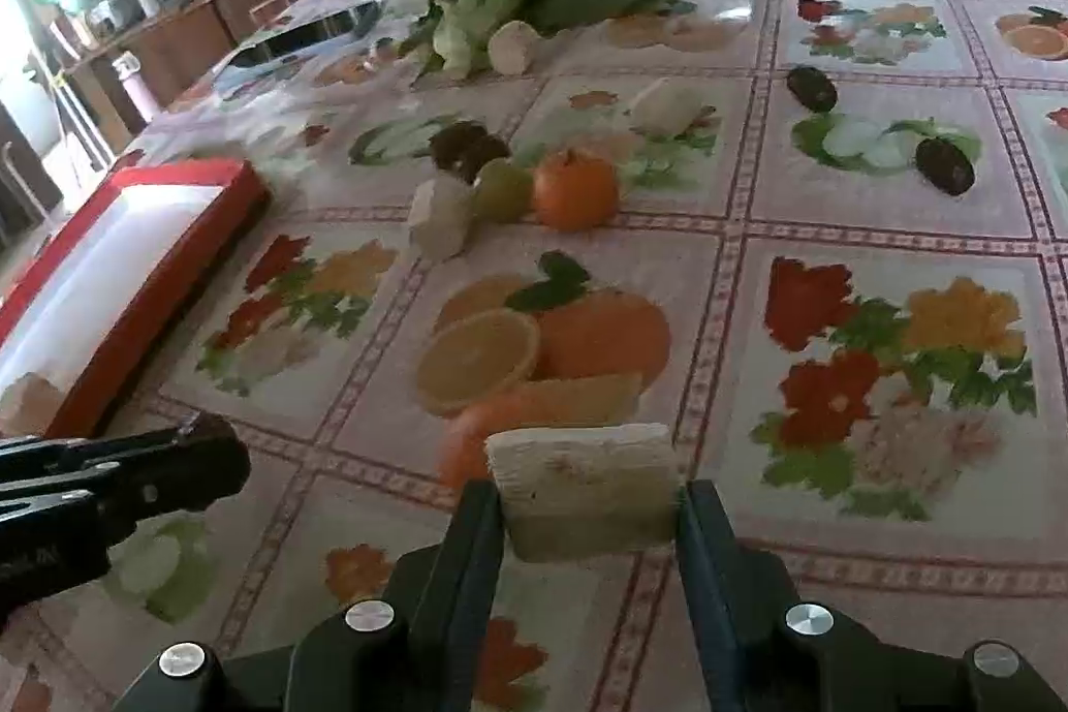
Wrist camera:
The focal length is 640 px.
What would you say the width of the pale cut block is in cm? 3.4
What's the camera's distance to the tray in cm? 26.9
